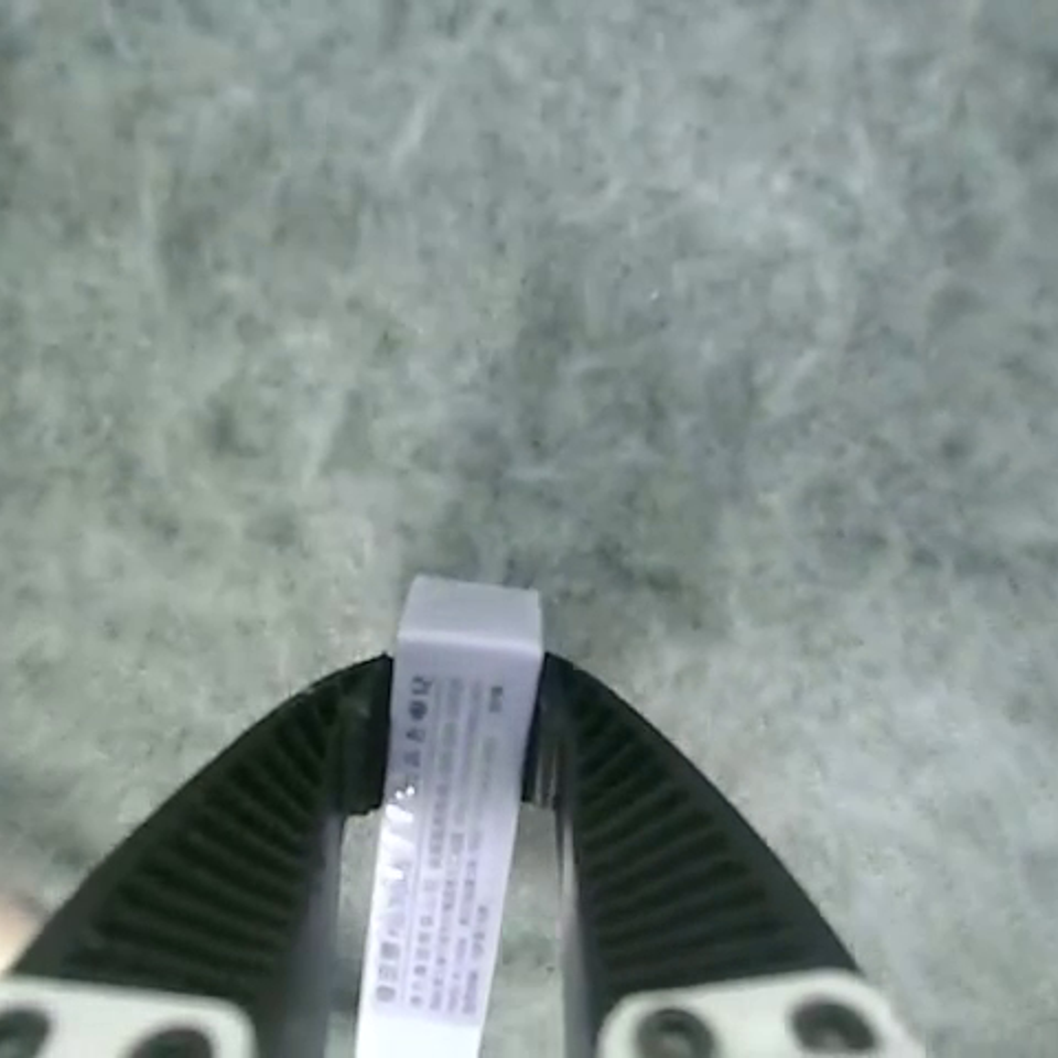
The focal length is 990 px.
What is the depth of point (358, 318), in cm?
12.0
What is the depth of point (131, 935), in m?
0.08
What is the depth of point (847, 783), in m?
0.14
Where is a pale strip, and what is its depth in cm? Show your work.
Position in the image: (441, 838)
Edge pixels: (382, 815), (513, 831)
Apparent span = sqrt((513 - 382)**2 + (831 - 815)**2) = 132 px
Real span ~ 1.6 cm
Distance from the camera = focal length * real span / apparent span = 990 * 1.6 / 132 = 12.0 cm
